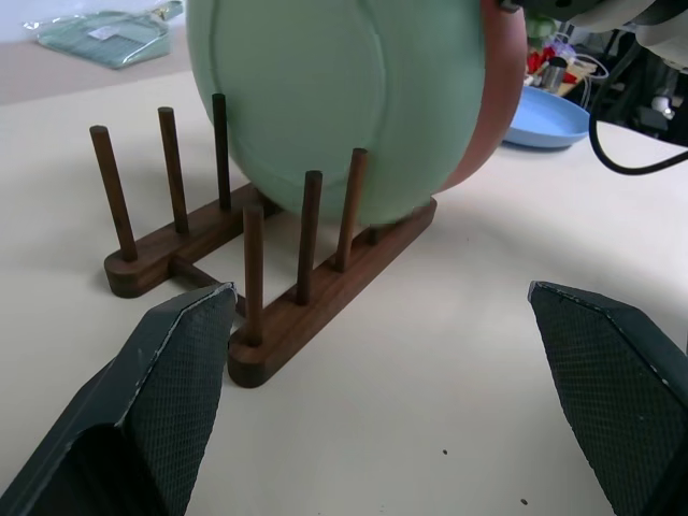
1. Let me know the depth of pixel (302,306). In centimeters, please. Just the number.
23.5
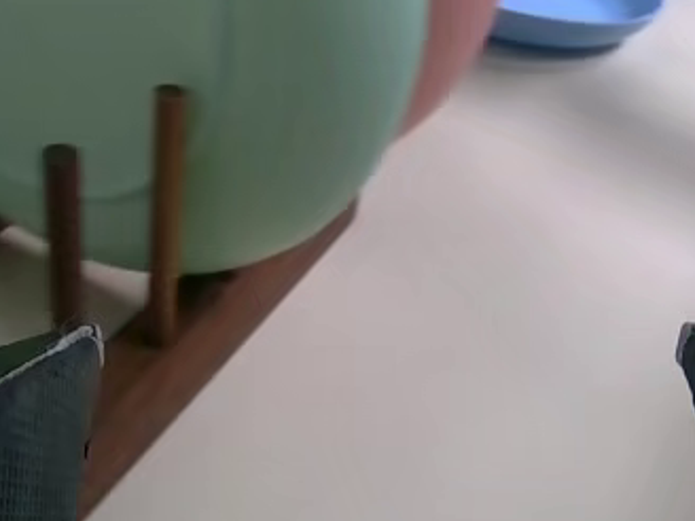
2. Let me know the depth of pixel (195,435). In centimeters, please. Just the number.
23.8
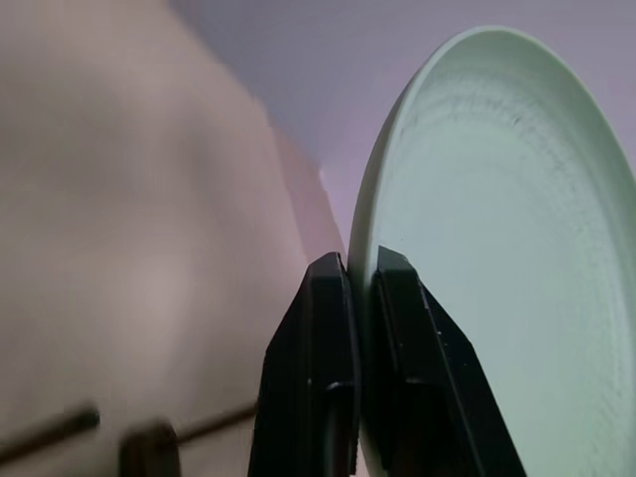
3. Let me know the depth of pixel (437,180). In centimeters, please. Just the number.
13.8
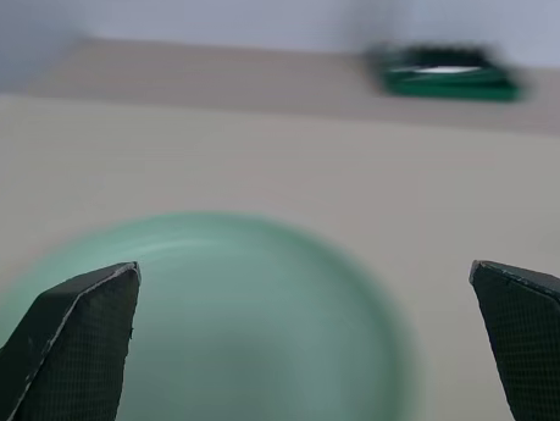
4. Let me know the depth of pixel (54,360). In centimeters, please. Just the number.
6.3
